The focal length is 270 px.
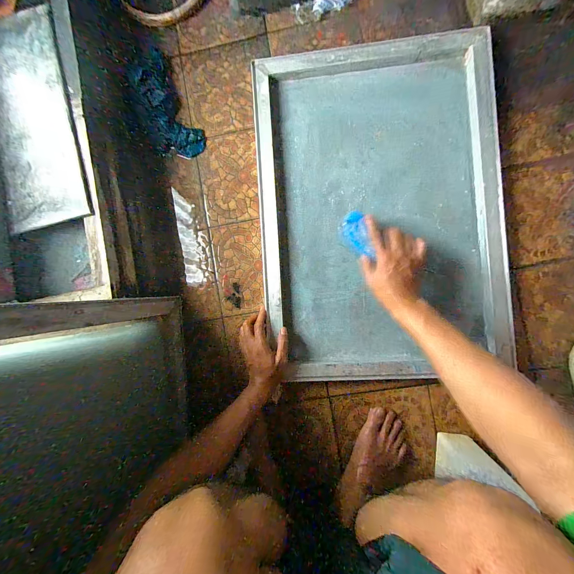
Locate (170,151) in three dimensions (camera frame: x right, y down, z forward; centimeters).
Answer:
(-25.0, -29.0, 57.2)

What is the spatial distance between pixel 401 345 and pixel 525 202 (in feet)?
1.229

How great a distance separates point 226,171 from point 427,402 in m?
0.637

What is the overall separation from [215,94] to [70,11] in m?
0.286

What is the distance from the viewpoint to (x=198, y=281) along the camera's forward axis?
0.584 metres

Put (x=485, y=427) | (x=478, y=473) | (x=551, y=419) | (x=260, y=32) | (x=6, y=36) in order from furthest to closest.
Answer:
1. (x=260, y=32)
2. (x=6, y=36)
3. (x=478, y=473)
4. (x=485, y=427)
5. (x=551, y=419)

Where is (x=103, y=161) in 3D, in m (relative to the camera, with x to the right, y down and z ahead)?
(-0.331, -0.227, 0.481)

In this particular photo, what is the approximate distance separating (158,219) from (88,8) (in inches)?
17.92

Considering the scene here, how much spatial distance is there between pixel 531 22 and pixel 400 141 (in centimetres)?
33.1

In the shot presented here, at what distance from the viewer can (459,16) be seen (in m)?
0.574

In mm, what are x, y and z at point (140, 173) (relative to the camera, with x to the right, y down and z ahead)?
(-295, -228, 535)

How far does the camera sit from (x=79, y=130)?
0.467 m

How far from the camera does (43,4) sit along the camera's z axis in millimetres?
504

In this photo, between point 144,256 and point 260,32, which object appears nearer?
point 144,256

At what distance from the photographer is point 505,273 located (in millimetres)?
498

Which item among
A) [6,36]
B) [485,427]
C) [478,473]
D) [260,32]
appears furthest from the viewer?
[260,32]

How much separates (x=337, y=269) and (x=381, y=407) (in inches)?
11.37

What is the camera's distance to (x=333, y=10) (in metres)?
0.581

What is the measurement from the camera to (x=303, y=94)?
1.865 feet

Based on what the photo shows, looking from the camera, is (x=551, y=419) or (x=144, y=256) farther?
(x=144, y=256)

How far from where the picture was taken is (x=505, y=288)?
49.6 cm

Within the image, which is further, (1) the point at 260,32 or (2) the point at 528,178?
(1) the point at 260,32

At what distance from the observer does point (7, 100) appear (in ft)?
1.484
